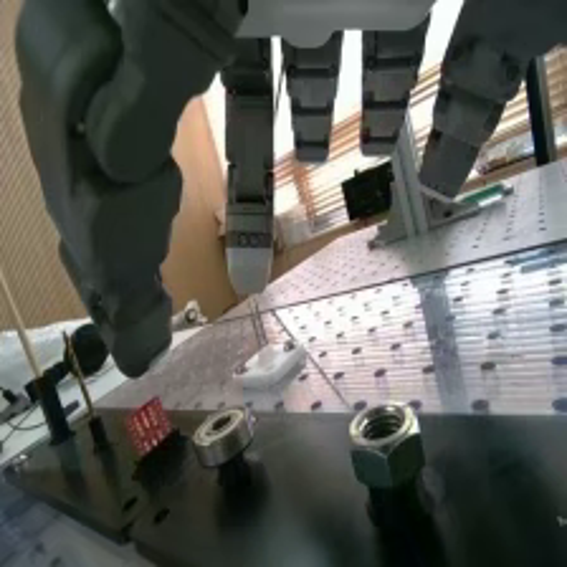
Distance of the small red block located at (x=150, y=429) from the lens, in cm? -> 17.4 cm
What's the distance from my viewpoint to the large nut located at (x=386, y=444), in cm? -> 8.7 cm
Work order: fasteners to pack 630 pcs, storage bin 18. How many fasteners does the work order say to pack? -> 630 pcs
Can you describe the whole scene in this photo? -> A dark robotic hand hangs down from the top of the view over a workspace. Below it, several small parts stand in a row on a black base, with a perforated work surface behind them. Wooden slatted panelling and bright windows are visible in the background.
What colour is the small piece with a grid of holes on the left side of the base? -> It is red.
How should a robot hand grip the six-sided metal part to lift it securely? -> Pinch it across two opposite flat sides and lift it straight up.
how far away is the bearing located at (x=224, y=436) from the camera in this shot
In cm, please. -> 12.8 cm
